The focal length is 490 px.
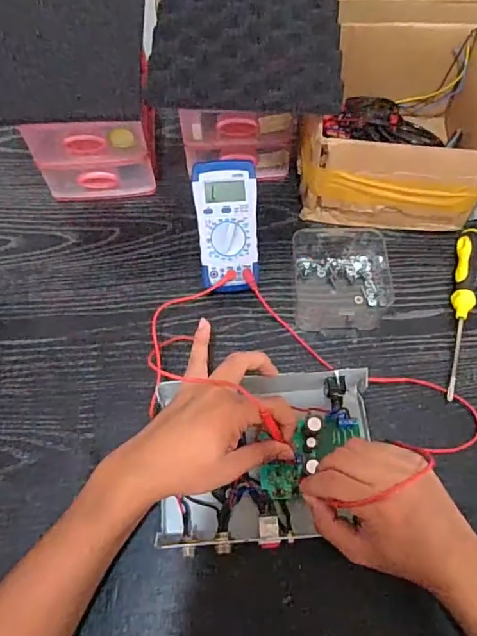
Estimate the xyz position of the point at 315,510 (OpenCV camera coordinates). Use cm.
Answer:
(6.2, 15.4, 39.5)

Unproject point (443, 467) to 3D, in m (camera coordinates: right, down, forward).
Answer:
(0.207, 0.151, 0.490)

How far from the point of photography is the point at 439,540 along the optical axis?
0.36 metres

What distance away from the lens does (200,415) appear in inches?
15.89

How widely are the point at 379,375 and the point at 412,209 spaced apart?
19.7cm

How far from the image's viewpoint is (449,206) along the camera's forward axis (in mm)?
556

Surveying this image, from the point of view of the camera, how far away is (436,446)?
0.49 meters

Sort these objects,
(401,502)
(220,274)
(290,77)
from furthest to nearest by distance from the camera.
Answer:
(220,274) > (290,77) > (401,502)

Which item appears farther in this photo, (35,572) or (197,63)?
(197,63)

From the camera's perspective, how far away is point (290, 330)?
1.810 ft

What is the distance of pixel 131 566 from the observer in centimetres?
45.1

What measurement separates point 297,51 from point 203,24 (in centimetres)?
10.4

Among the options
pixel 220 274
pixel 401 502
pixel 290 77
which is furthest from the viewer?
pixel 220 274

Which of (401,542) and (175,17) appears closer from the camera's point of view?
(401,542)

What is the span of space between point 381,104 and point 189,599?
0.61 m

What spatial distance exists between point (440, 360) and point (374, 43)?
42.3cm

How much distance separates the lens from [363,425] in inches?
19.44

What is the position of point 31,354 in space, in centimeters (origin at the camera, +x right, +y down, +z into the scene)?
(-22.2, 3.9, 54.1)

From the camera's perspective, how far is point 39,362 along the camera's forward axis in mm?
539

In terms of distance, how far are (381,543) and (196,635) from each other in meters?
0.20

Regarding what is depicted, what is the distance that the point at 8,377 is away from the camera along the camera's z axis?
526 millimetres

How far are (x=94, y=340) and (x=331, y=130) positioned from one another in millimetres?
418

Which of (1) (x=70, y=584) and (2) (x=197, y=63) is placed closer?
(1) (x=70, y=584)
